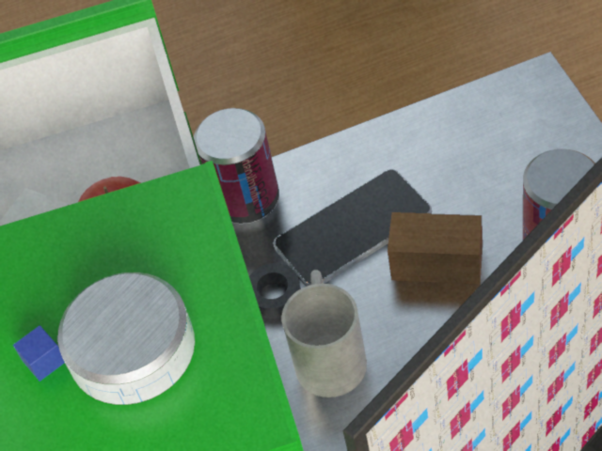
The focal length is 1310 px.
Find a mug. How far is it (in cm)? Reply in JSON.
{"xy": [320, 326], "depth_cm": 128.1}
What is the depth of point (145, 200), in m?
0.947
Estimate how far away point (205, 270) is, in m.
0.904
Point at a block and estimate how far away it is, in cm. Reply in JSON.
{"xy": [39, 352], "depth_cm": 85.5}
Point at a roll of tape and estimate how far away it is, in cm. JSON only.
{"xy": [270, 277], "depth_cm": 133.8}
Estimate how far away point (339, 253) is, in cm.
134.7
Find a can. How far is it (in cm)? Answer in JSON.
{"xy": [240, 163], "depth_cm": 131.2}
